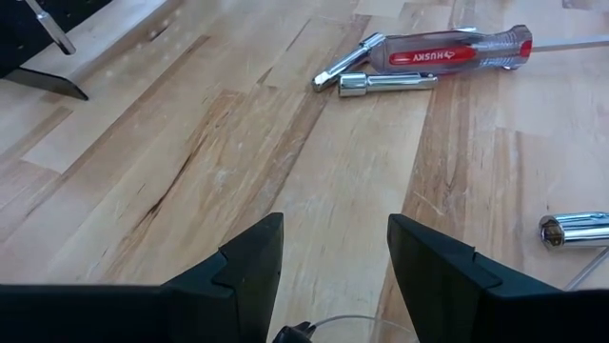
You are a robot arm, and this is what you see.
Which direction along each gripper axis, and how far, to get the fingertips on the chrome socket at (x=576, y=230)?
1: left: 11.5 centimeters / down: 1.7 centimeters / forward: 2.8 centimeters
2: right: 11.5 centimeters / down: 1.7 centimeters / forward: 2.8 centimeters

2

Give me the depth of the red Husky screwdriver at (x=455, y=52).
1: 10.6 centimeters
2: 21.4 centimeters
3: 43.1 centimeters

2

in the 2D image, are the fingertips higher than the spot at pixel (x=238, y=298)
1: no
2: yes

2

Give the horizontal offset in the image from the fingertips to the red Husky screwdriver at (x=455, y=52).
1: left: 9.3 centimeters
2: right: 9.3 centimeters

2

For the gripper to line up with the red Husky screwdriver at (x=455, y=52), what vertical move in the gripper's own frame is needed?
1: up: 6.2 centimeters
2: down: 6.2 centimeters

1

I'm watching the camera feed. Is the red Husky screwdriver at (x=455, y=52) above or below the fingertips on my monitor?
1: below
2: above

2

